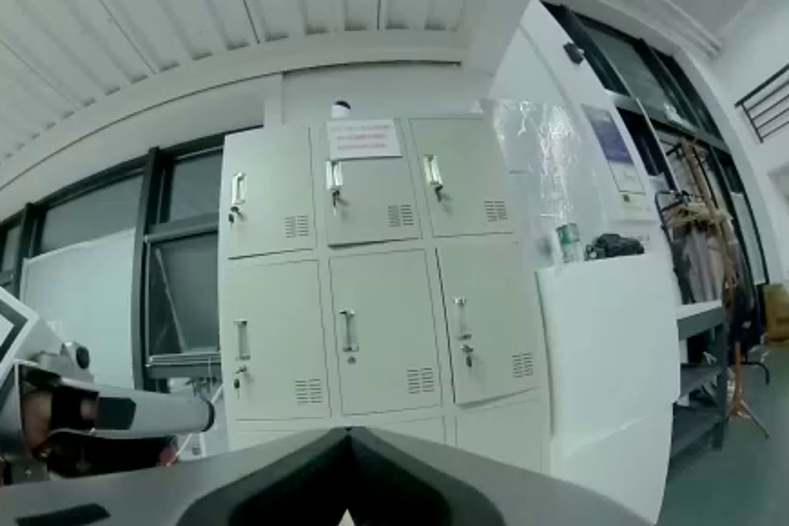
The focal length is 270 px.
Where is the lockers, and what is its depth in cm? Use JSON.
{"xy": [369, 296], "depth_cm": 71.2}
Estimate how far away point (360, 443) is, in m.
0.096
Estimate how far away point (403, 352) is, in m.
0.692
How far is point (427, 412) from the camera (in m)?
0.670
